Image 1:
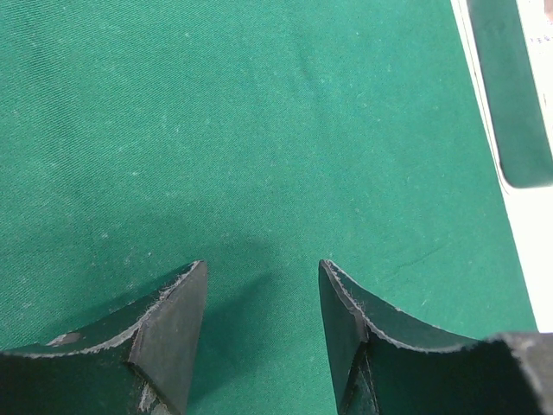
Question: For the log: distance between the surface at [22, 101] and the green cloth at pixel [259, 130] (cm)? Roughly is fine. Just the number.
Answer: 10

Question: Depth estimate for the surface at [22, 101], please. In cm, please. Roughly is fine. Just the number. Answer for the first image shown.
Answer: 12

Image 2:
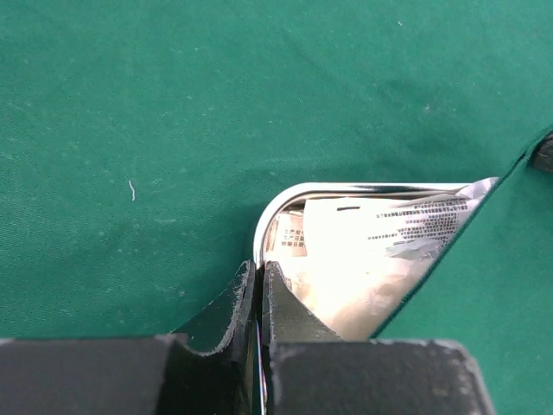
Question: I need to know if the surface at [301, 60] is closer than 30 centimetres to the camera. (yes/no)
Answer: Yes.

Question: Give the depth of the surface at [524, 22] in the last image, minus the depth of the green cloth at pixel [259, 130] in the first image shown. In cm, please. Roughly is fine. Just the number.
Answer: 12

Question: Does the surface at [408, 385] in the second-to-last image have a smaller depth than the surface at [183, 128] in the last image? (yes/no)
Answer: Yes.

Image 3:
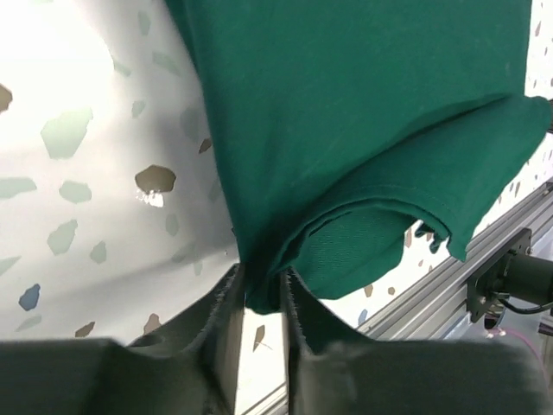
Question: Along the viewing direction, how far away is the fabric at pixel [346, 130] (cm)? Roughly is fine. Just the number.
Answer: 17

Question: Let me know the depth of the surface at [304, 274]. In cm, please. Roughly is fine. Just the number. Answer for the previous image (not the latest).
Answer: 16

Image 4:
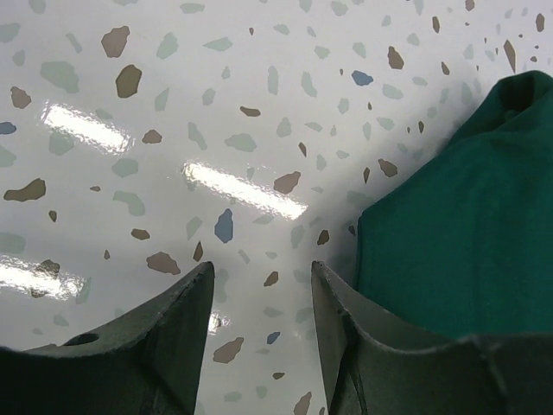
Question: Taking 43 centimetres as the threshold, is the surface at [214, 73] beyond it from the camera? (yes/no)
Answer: No.

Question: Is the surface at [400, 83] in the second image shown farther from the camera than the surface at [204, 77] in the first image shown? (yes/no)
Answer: Yes.

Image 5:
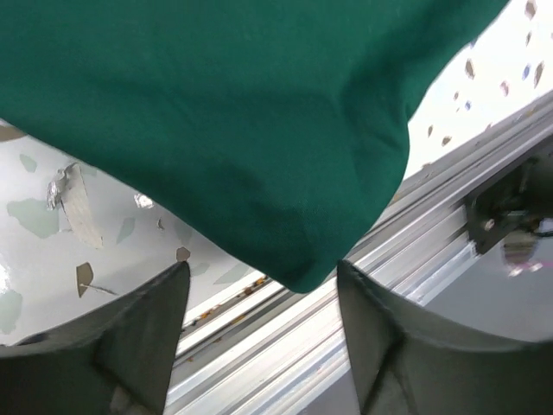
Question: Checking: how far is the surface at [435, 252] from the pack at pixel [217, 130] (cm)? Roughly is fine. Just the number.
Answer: 27

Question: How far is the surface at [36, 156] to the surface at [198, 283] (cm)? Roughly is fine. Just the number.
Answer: 11

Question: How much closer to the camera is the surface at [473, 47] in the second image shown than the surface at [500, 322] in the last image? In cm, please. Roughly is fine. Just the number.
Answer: 15

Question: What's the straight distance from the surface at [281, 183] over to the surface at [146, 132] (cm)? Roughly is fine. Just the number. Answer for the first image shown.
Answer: 7

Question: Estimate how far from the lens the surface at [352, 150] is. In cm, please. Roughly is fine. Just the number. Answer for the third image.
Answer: 17

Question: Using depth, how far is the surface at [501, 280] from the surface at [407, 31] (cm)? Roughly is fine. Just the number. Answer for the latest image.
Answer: 34

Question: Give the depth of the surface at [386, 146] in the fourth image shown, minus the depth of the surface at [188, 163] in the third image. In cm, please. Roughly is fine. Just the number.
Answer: 10

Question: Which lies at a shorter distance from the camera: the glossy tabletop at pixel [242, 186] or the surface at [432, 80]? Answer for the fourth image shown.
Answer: glossy tabletop at pixel [242, 186]

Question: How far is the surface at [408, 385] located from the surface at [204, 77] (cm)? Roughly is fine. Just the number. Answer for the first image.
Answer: 15

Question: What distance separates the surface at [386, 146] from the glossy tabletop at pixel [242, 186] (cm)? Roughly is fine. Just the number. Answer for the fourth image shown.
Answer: 12

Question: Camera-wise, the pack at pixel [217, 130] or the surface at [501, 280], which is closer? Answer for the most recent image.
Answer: pack at pixel [217, 130]

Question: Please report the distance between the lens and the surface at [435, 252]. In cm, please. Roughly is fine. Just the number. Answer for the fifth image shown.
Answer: 32

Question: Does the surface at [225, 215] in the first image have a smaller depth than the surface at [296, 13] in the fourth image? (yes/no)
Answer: Yes.

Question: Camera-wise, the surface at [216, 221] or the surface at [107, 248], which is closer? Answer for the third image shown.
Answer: surface at [107, 248]

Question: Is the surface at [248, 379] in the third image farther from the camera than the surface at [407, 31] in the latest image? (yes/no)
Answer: Yes.

